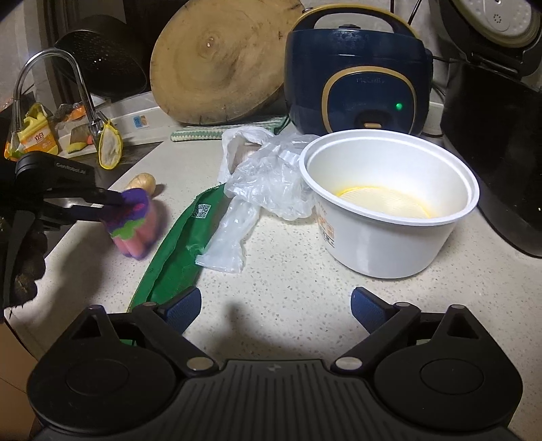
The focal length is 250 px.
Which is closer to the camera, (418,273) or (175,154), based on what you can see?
(418,273)

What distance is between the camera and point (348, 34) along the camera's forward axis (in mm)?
207

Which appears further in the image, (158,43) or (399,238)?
(158,43)

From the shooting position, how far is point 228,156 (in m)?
0.290

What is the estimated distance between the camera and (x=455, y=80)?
254 millimetres

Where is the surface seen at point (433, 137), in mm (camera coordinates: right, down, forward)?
(305, -174, 396)

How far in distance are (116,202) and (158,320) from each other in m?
0.217

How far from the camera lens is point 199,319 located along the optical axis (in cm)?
18.1

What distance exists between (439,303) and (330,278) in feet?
0.313

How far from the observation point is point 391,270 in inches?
6.79

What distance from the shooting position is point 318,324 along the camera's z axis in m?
0.170

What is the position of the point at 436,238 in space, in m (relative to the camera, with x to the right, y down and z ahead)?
(0.106, 0.007, 0.143)

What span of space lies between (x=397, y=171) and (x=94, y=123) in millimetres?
696

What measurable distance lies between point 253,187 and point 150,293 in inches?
5.60

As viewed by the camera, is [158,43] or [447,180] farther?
[158,43]

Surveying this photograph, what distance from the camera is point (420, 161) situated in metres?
0.211

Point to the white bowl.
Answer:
(390,217)

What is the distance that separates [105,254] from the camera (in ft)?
0.813
